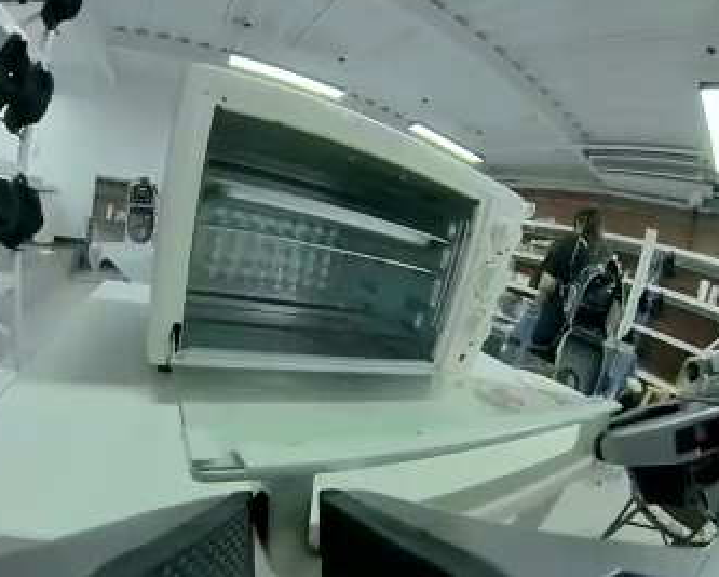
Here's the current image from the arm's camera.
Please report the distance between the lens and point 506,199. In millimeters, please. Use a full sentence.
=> Point 506,199 has a depth from the camera of 420 mm.
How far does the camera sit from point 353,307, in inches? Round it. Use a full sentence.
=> Measured from the camera, point 353,307 is 17 in away.
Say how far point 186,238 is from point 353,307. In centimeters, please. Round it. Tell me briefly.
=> Straight-line distance, point 186,238 to point 353,307: 23 cm.
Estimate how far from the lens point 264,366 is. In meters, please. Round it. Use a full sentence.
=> The z-distance from the camera to point 264,366 is 0.29 m.
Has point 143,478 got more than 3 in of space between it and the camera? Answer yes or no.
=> yes
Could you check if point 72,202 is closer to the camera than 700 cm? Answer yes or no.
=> yes
